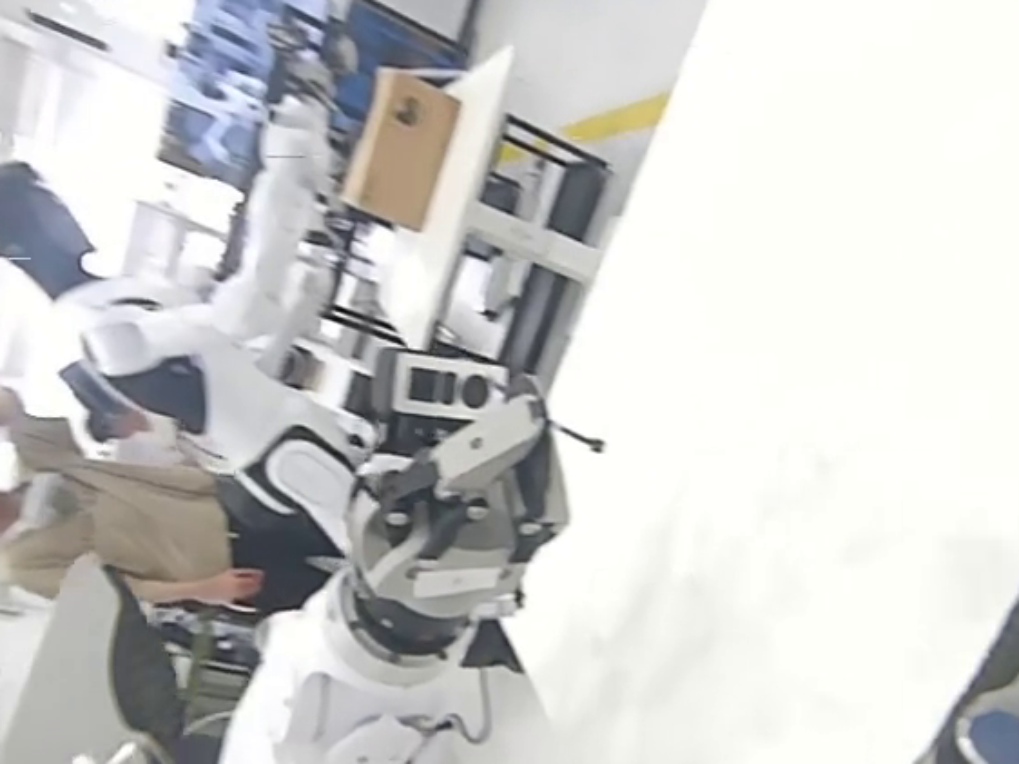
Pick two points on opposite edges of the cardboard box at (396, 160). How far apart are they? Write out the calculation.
Physical size ~ 30.9 cm
Endpoints: (378, 218), (423, 80)
Apparent size = sqrt((423 - 378)**2 + (218 - 80)**2) = 145 px
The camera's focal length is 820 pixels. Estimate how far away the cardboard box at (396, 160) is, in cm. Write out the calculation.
Depth = focal length * physical size / apparent size = 820 * 30.9 / 145 = 174.7 cm
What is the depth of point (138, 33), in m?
4.130
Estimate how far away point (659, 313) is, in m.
0.586
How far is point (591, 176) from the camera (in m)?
2.435
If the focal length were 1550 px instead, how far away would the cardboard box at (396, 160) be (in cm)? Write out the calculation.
Depth = focal length * physical size / apparent size = 1550 * 30.9 / 145 = 330.3 cm
